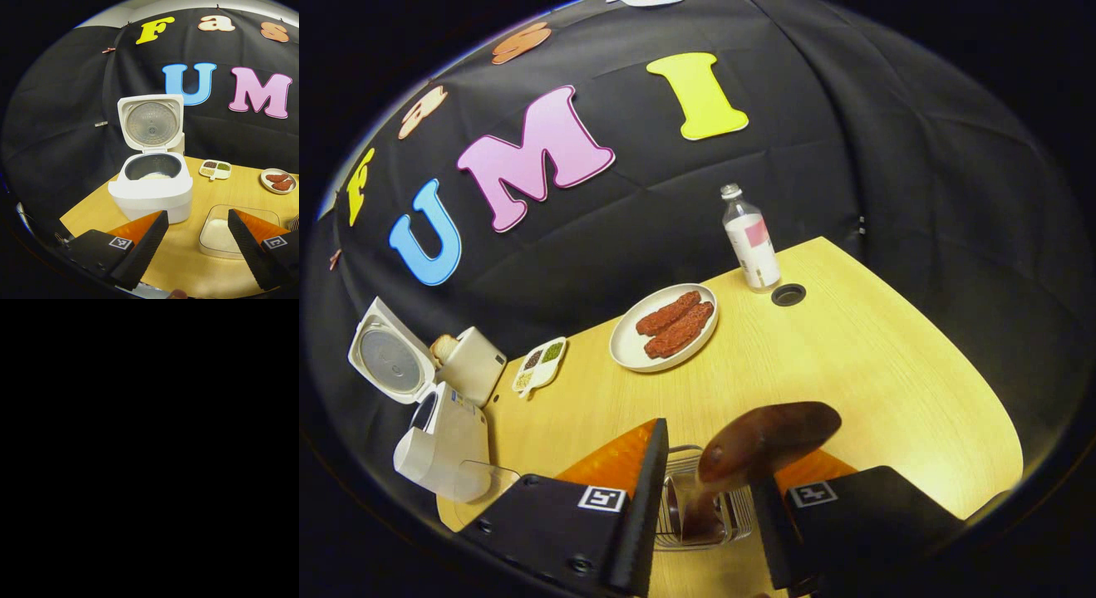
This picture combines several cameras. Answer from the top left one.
please estimate depth for the spot at pixel [90, 133] -> 97.1 cm
Find which of the spot at pixel [118, 183] and the counter near [244, 195] lies farther from the camera. -> the counter near [244, 195]
Work out whether the rice cooker near [151, 189] or the spot at pixel [142, 116] is the more distant one. -> the spot at pixel [142, 116]
Depth reading at the spot at pixel [233, 89]? -> 54.0 cm
What's the depth to the spot at pixel [290, 159]? -> 45.3 cm
At what distance from the camera does the spot at pixel [287, 211] appear? -> 25.0 cm
Give the depth of the spot at pixel [122, 191] relative to the camera. -> 32.3 cm
